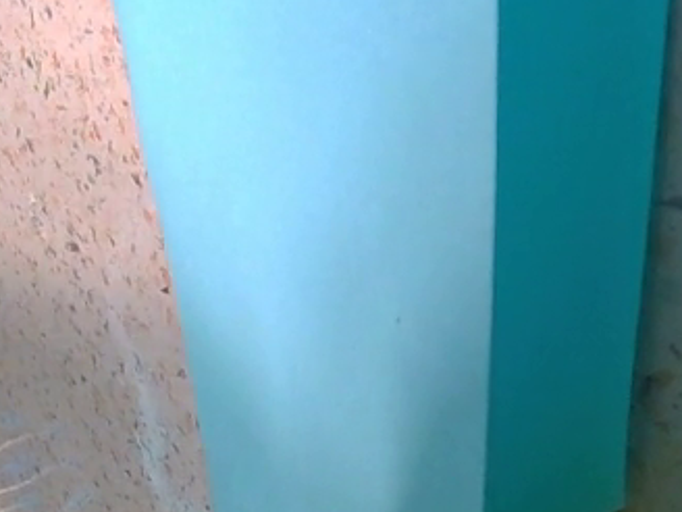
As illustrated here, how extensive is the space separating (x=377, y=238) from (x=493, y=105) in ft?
0.069

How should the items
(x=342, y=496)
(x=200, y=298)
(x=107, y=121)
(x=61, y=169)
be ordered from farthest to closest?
(x=61, y=169), (x=107, y=121), (x=200, y=298), (x=342, y=496)

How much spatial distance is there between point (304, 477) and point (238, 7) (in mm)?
57

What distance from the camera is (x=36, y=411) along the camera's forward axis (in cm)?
25.8

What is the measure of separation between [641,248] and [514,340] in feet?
0.051

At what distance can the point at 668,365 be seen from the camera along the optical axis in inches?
2.87

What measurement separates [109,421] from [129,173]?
0.077 m

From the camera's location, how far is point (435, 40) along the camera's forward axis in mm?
64

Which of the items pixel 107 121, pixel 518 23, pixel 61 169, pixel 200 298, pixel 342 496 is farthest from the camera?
pixel 61 169

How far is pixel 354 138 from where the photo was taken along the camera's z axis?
0.077 meters

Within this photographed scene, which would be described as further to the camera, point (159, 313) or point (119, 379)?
point (119, 379)

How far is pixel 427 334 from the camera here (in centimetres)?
7.1

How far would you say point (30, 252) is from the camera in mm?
216

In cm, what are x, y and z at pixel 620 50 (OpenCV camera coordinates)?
(2.2, -1.6, 6.4)

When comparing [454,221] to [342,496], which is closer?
[454,221]

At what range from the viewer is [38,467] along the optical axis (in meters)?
0.279

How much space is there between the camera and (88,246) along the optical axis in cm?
18.2

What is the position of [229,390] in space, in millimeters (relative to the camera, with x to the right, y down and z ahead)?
(-17, 21, 124)

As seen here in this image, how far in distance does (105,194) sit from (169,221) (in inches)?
1.57

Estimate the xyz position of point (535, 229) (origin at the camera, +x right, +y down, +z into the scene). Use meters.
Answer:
(0.015, -0.002, 0.063)

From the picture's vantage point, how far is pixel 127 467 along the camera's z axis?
0.669ft

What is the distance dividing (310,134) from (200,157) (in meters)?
0.033
